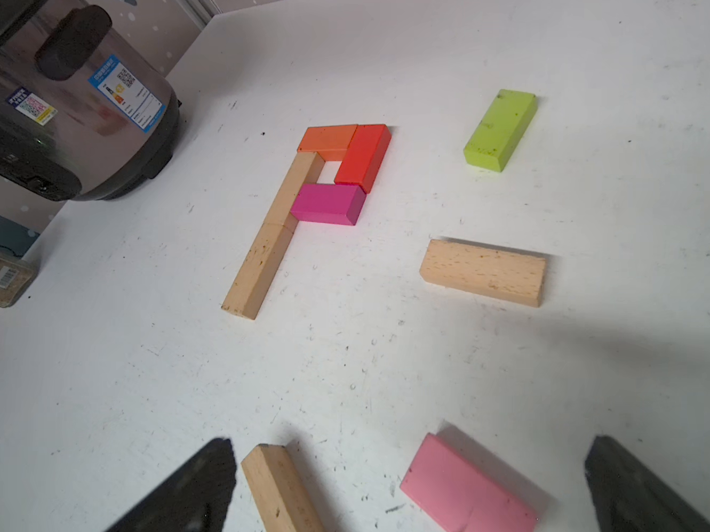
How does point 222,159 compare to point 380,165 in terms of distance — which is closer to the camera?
point 380,165

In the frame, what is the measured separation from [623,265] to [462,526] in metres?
0.153

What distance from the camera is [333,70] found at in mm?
418

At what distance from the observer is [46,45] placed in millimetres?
378

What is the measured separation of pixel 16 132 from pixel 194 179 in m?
0.152

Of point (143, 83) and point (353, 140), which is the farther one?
point (143, 83)

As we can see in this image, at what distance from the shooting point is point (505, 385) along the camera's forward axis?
0.627 ft

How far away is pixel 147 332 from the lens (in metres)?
0.360

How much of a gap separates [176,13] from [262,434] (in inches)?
29.28

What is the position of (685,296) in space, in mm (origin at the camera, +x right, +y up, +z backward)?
(173, -15, -163)

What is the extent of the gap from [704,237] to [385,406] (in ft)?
0.663

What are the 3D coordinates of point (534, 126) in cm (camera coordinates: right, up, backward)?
(13.7, 10.0, -25.2)

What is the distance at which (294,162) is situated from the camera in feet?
1.142

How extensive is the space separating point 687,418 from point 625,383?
0.027 metres

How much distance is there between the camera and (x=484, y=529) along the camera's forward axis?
0.158 m

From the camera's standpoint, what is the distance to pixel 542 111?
255mm

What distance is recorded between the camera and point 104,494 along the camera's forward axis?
11.79 inches

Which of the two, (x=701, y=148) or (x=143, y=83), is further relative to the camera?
(x=143, y=83)

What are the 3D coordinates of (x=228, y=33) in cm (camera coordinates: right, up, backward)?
(-20.0, 35.6, -61.3)

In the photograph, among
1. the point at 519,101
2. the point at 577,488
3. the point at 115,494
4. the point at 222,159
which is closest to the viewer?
the point at 577,488

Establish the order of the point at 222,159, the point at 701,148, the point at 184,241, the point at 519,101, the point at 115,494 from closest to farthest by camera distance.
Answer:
the point at 701,148 → the point at 519,101 → the point at 115,494 → the point at 184,241 → the point at 222,159

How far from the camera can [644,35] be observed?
0.237m

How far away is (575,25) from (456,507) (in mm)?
347
